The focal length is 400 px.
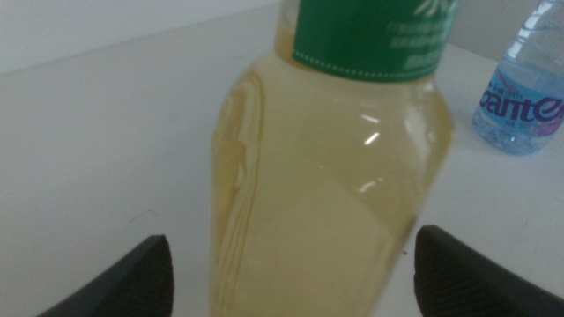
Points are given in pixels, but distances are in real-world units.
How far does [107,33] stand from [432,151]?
0.327 metres

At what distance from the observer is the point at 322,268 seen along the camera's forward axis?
235mm

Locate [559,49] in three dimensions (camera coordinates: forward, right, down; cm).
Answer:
(27.9, 19.4, -7.6)

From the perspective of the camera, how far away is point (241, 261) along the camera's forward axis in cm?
23.1

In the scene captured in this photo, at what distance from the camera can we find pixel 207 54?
462mm

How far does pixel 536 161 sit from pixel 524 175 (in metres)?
0.031

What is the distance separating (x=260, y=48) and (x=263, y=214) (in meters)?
0.291

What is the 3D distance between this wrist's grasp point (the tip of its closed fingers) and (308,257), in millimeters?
125

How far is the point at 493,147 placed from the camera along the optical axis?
0.360 meters

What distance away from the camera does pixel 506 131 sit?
32.0cm

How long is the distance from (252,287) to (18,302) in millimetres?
114

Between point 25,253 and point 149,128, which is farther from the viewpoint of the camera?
point 149,128

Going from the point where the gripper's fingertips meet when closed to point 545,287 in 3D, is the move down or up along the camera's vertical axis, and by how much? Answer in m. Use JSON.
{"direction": "down", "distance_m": 0.046}

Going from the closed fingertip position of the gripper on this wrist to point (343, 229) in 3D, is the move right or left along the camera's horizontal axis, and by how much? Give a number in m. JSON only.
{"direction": "right", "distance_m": 0.036}

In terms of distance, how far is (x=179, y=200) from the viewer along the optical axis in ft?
0.867

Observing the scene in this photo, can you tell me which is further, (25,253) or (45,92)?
(45,92)

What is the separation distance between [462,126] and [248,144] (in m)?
0.211

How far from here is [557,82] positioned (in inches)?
11.12

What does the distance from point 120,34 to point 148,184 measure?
0.212 meters

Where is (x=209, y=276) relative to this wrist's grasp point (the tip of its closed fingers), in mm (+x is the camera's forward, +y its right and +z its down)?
(100, -44, 34)

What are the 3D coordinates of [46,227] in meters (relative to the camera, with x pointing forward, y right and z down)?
(0.233, -0.137, 0.040)

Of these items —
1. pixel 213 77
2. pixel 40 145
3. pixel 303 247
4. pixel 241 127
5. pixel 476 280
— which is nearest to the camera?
pixel 476 280

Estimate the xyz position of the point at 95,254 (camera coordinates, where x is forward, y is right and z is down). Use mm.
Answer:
(222, -103, 53)

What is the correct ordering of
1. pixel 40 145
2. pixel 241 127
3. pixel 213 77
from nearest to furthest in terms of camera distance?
pixel 40 145 < pixel 241 127 < pixel 213 77

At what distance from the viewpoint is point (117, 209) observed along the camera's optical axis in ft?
0.824

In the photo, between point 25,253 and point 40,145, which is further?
point 40,145

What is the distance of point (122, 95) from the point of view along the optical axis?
1.196ft
